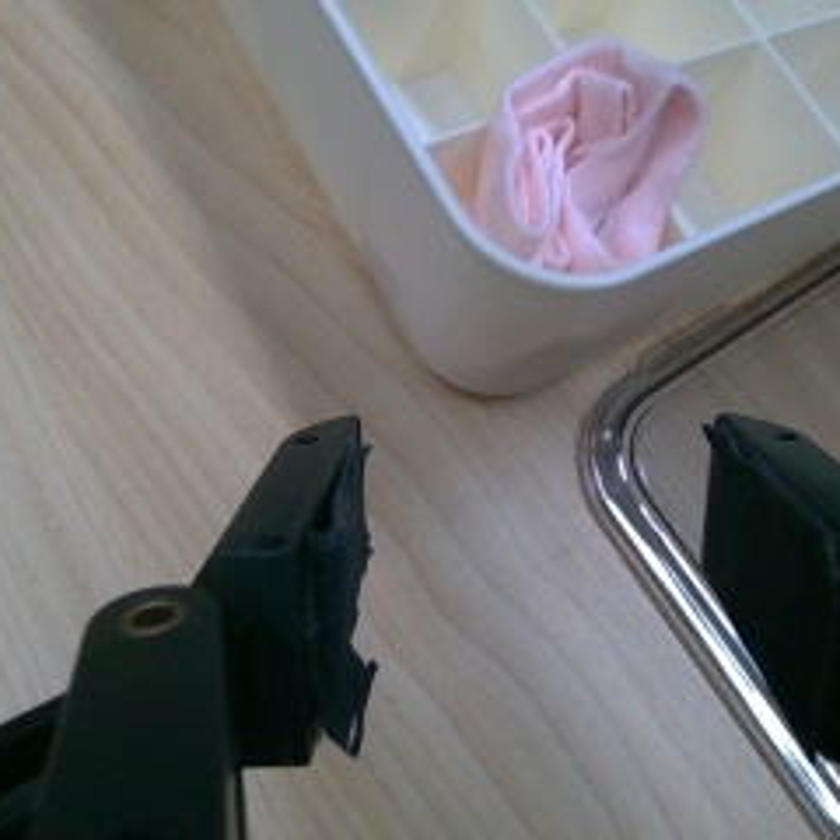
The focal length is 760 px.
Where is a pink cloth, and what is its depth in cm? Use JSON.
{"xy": [600, 120], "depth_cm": 18.7}
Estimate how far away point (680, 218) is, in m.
0.25
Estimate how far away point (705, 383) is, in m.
0.23
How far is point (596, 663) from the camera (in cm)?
19.8
